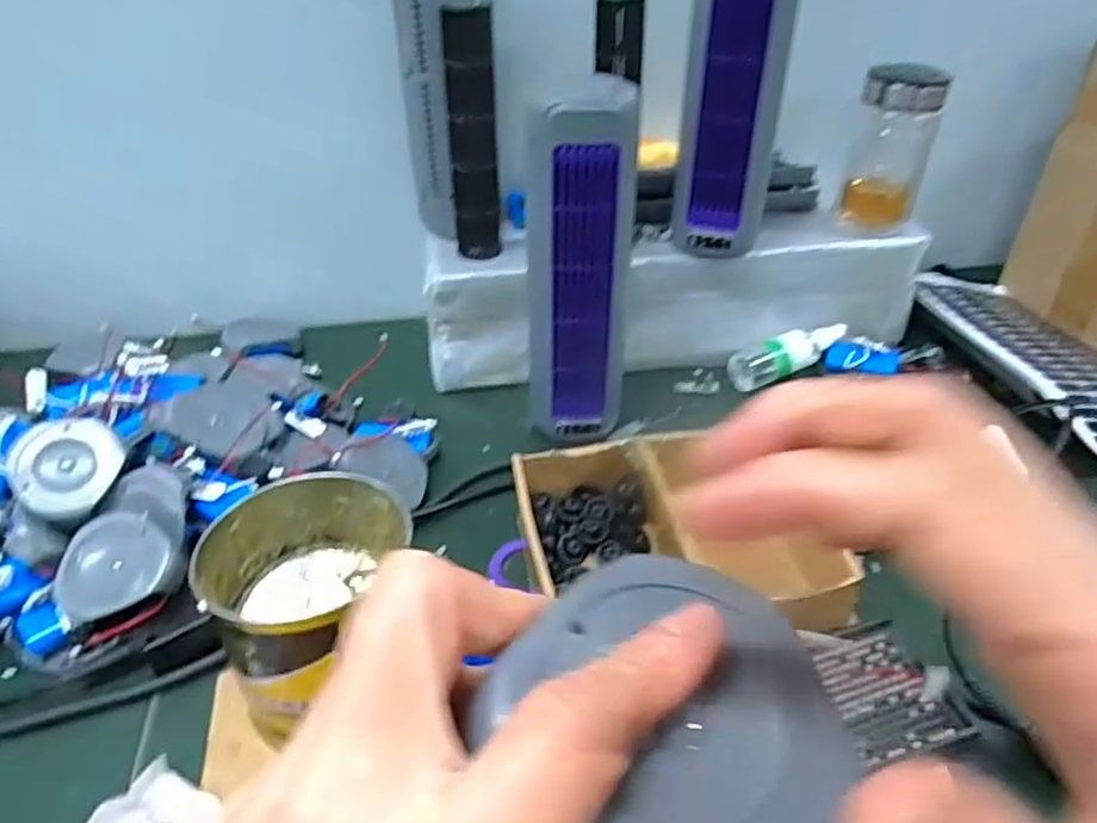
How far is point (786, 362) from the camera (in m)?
0.764
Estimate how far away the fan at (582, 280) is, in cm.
63.6
